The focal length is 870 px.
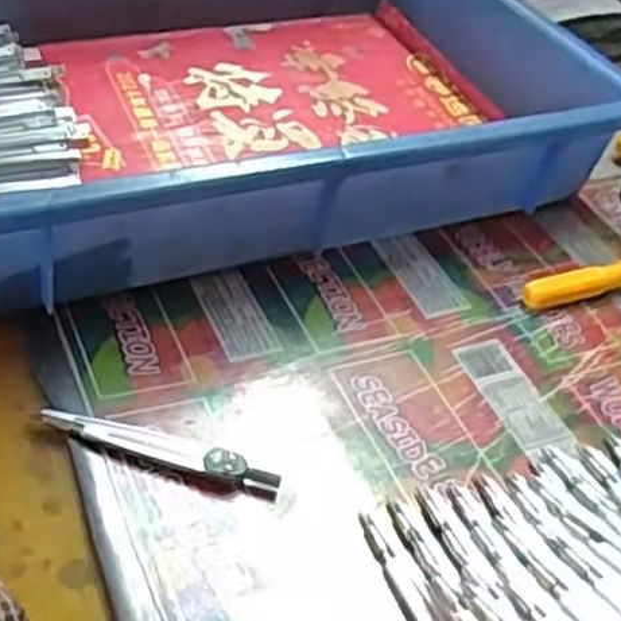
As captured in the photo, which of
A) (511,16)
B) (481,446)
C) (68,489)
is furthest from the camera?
(511,16)

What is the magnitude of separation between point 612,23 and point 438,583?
0.529m

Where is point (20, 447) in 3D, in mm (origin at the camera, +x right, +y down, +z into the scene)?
(-127, 60, 368)

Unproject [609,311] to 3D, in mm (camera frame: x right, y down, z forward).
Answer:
(166, 1, 501)

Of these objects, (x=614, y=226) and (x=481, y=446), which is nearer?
(x=481, y=446)

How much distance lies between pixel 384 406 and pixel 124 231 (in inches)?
5.93

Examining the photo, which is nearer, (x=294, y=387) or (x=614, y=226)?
(x=294, y=387)

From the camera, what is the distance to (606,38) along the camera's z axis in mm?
720

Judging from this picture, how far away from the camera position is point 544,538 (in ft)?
1.197

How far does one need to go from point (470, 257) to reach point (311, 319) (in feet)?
0.381

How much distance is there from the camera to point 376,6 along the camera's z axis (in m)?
0.702

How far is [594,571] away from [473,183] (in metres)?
0.230

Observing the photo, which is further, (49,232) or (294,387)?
(294,387)

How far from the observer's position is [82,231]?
0.385 m

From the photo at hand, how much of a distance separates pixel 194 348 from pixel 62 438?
86mm

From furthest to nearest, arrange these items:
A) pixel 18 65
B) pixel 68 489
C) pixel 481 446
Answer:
1. pixel 18 65
2. pixel 481 446
3. pixel 68 489

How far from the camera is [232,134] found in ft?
1.840

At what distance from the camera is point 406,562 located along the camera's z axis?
0.358 m

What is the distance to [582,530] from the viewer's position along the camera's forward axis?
36.9 cm

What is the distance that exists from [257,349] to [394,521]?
11.3cm

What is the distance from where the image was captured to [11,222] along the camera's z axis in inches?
14.14

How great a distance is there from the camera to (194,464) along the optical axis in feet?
1.216

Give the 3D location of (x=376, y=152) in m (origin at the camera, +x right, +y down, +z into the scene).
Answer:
(0.032, -0.078, 0.436)
